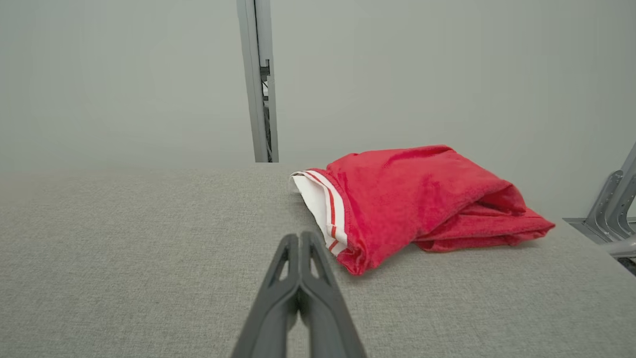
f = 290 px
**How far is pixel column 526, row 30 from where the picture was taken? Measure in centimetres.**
around 58.3 centimetres

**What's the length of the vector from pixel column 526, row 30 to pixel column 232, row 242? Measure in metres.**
around 0.671 metres

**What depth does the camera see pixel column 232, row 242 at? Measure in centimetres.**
around 27.3 centimetres

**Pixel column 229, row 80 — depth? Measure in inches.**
around 22.0 inches

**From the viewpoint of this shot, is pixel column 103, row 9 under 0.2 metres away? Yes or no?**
no

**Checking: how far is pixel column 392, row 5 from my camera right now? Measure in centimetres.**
around 53.5 centimetres

